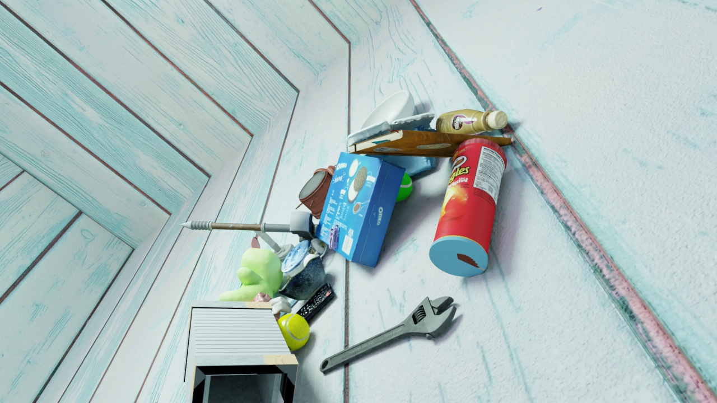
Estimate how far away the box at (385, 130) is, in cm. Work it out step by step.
Edge pixels: (347, 138), (434, 118)
Real size across the line of sight ≈ 19.3 cm
Apparent size = √((434 − 347)² + (138 − 118)²) = 89 px
Focal length ≈ 510 px
Distance from the camera = focal length × real size / apparent size = 510 × 19.3 / 89 = 110.6 cm
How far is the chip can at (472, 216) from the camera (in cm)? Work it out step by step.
Edge pixels: (482, 138), (454, 275)
Real size across the line of sight ≈ 21.2 cm
Apparent size = √((482 − 454)² + (275 − 138)²) = 140 px
Distance from the camera = focal length × real size / apparent size = 510 × 21.2 / 140 = 77.2 cm
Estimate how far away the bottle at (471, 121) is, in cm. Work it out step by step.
Edge pixels: (436, 121), (507, 121)
Real size across the line of sight ≈ 13.8 cm
Apparent size = 507 − 436 = 71 px
Distance from the camera = focal length × real size / apparent size = 510 × 13.8 / 71 = 99.1 cm
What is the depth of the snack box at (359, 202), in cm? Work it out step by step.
Edge pixels: (377, 158), (345, 259)
Real size across the line of sight ≈ 21.3 cm
Apparent size = √((377 − 345)² + (259 − 158)²) = 106 px
Distance from the camera = focal length × real size / apparent size = 510 × 21.3 / 106 = 102.5 cm
